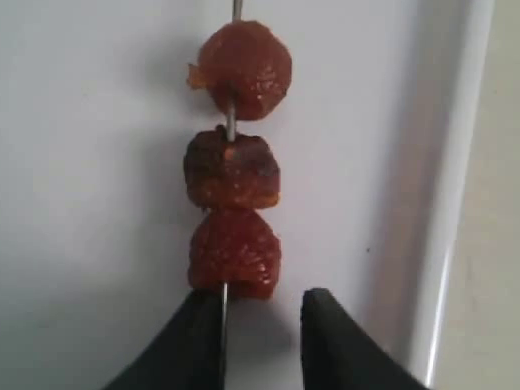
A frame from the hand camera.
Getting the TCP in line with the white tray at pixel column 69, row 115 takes 5.8 cm to the left and 4.2 cm up.
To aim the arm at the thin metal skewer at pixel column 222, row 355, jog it 0.9 cm to the left and 0.4 cm down.
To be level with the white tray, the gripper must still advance 5.0 cm.
